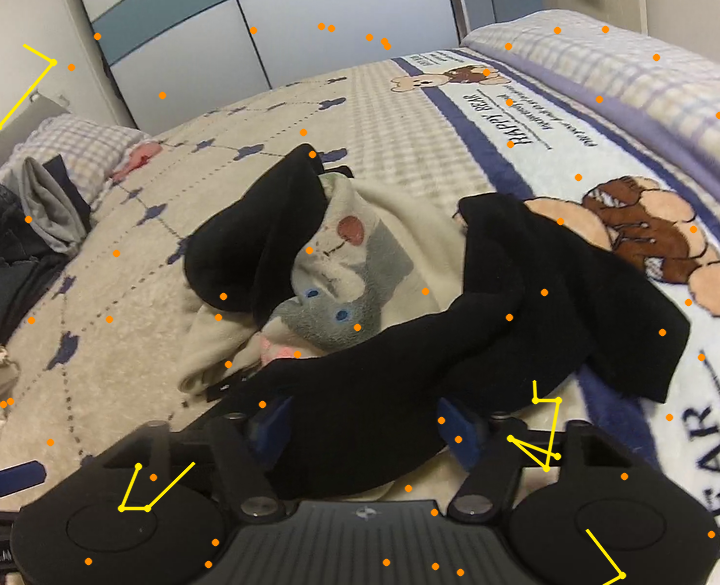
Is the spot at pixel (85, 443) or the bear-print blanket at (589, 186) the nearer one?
spot at pixel (85, 443)
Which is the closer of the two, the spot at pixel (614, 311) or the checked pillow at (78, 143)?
spot at pixel (614, 311)
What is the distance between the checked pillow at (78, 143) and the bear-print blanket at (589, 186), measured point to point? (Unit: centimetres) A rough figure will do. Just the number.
115
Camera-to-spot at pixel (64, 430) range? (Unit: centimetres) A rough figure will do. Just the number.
23
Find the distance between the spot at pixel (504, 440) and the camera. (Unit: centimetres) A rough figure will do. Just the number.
8
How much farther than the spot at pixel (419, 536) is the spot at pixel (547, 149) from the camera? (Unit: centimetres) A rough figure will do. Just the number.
29
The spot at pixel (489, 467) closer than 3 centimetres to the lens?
no
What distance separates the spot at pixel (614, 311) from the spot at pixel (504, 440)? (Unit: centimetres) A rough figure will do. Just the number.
14
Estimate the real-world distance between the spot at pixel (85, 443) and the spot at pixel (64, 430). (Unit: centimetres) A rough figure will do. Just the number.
4
